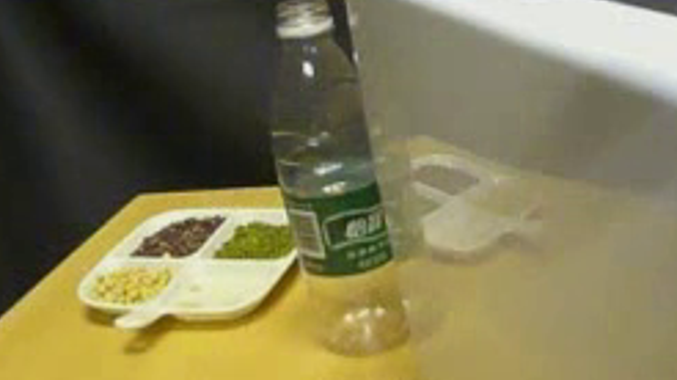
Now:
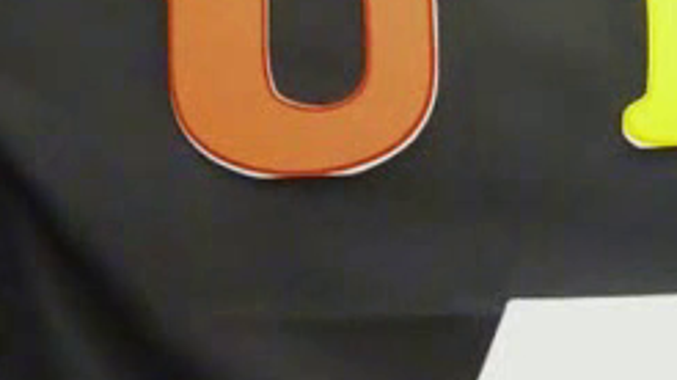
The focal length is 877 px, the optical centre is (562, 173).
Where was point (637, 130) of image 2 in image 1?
out of view
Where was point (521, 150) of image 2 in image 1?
out of view
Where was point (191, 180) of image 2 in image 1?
out of view
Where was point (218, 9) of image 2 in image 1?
out of view
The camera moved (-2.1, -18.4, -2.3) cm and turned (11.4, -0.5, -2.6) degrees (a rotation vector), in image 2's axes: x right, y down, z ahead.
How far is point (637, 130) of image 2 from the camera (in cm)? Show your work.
Match in image 1: out of view, so can't triangulate
Depth by eye ≈ 78.1 cm
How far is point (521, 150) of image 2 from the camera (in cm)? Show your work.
Match in image 1: out of view, so can't triangulate
Depth by eye ≈ 77.8 cm
